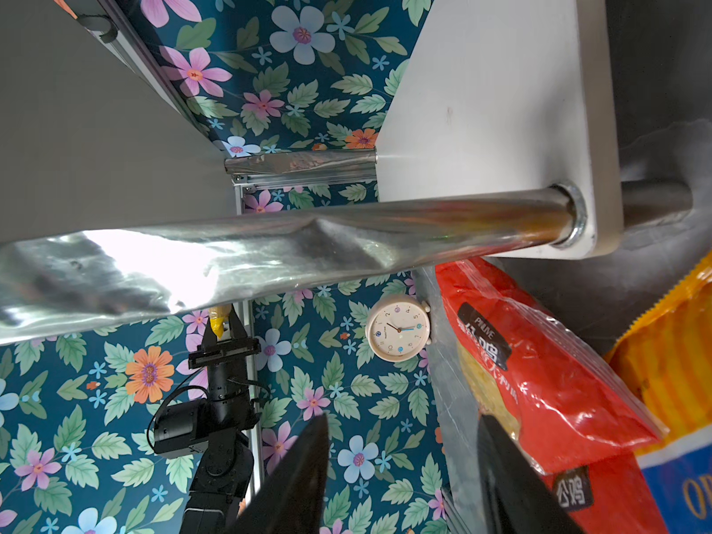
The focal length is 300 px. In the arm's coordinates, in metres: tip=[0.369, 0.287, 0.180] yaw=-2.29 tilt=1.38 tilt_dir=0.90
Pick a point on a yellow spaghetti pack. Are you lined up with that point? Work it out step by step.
Yellow spaghetti pack: at (711, 357)
Going straight down, the gripper lands at: (695, 365)
Error right in the image ≈ 0.003 m
Error up in the image ≈ 0.008 m
Image right, in the arm's axes = (cos(yaw), sin(yaw)) = (cos(-2.29), sin(-2.29)) = (-0.659, -0.752)
Image up, in the arm's axes = (-sin(yaw), cos(yaw)) = (0.752, -0.659)
Move = error right * image right + error up * image up = 0.003 * (-0.659, -0.752) + 0.008 * (0.752, -0.659) = (0.004, -0.008) m
Target = tip + move = (0.369, 0.287) + (0.004, -0.008) = (0.373, 0.279) m
Length of the move = sqrt(0.004^2 + (-0.008)^2) = 0.009 m
Lined up (within 0.02 m)? 0.009 < 0.02, so yes
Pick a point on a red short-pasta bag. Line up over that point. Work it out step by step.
Red short-pasta bag: at (583, 419)
Going straight down, the gripper lands at: (695, 365)
Error right in the image ≈ -0.021 m
Error up in the image ≈ -0.057 m
Image right, in the arm's axes = (cos(yaw), sin(yaw)) = (cos(-2.29), sin(-2.29)) = (-0.659, -0.752)
Image up, in the arm's axes = (-sin(yaw), cos(yaw)) = (0.752, -0.659)
Move = error right * image right + error up * image up = -0.021 * (-0.659, -0.752) + (-0.057) * (0.752, -0.659) = (-0.029, 0.053) m
Target = tip + move = (0.369, 0.287) + (-0.029, 0.053) = (0.340, 0.340) m
Length of the move = sqrt((-0.029)^2 + 0.053^2) = 0.060 m
Lined up before the move (within 0.02 m)? 0.060 >= 0.02, so no
